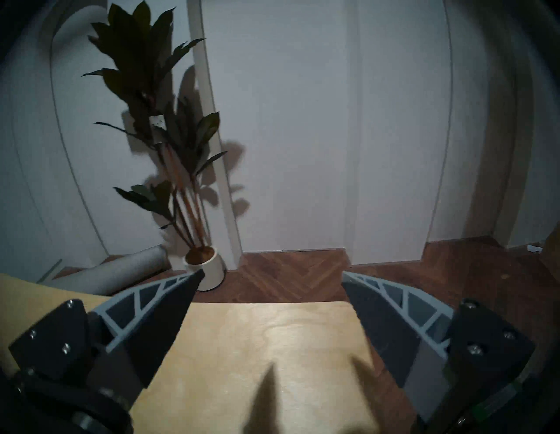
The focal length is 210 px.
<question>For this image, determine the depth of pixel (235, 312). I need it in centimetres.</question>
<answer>Roughly 27.6 cm</answer>
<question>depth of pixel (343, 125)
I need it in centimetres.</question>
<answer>Roughly 120.7 cm</answer>
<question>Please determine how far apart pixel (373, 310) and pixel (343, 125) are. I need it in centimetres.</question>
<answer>Roughly 130.8 cm</answer>
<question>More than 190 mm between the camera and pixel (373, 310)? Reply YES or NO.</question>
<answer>NO</answer>
